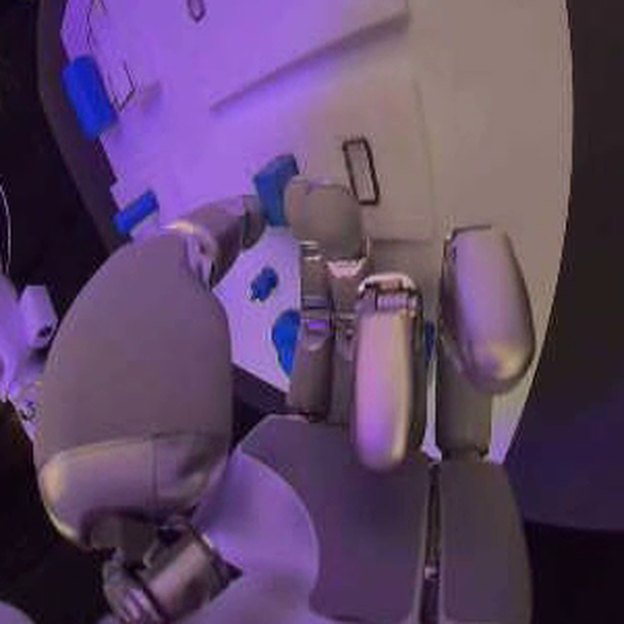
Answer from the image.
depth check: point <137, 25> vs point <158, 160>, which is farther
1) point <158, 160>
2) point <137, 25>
1) point <158, 160>
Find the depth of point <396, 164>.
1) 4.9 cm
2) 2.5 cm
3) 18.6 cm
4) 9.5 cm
4) 9.5 cm
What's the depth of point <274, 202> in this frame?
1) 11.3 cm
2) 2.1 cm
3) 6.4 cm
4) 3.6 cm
1) 11.3 cm
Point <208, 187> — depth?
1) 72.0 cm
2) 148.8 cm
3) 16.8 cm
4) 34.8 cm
3) 16.8 cm
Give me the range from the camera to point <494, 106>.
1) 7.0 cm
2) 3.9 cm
1) 7.0 cm
